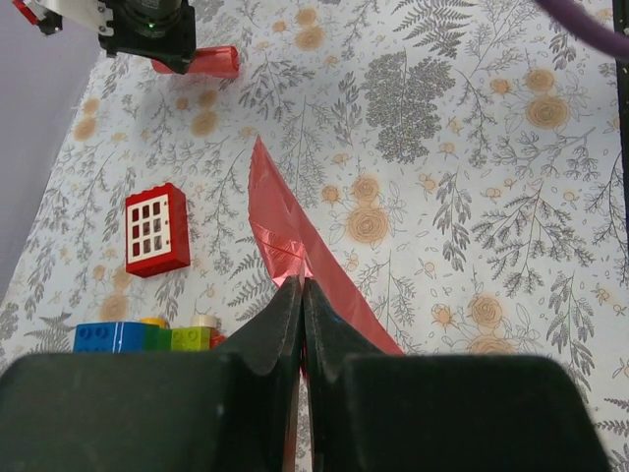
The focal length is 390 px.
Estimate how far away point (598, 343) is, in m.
0.323
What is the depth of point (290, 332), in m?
0.091
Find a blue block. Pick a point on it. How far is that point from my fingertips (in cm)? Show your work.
Where the fingertips would meet: pixel (303, 286), depth ~ 14.9 cm
Blue block: pixel (123, 336), depth ~ 30.2 cm
Forward = object depth - fingertip depth = 30.2 - 14.9 = 15.3 cm
Right of the fingertips ~ -14.3 cm
Down from the fingertips ~ 5.9 cm
Straight-line distance = sqrt(forward**2 + right**2 + down**2) = sqrt(15.3**2 + (-14.3)**2 + 5.9**2) = 21.8 cm
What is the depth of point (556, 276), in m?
0.347
